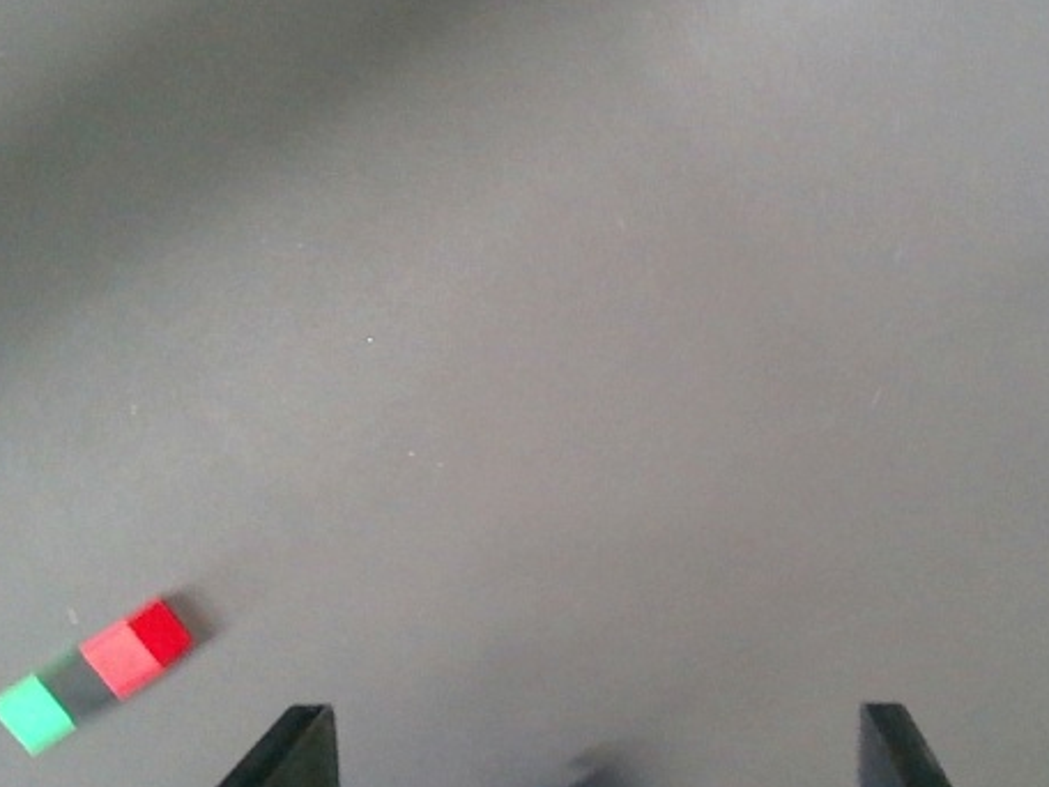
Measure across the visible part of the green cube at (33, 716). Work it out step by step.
Real size ~ 4.5 cm
Edges: (9, 688), (55, 742)
Apparent size = sqrt((55 - 9)**2 + (742 - 688)**2) = 71 px
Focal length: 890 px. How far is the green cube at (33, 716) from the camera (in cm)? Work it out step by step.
Depth = focal length * real size / apparent size = 890 * 4.5 / 71 = 56.4 cm
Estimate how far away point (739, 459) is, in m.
0.53
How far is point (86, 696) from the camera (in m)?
0.56
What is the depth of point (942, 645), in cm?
55.1
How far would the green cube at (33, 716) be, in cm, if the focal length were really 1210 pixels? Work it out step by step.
Depth = focal length * real size / apparent size = 1210 * 4.5 / 71 = 76.7 cm
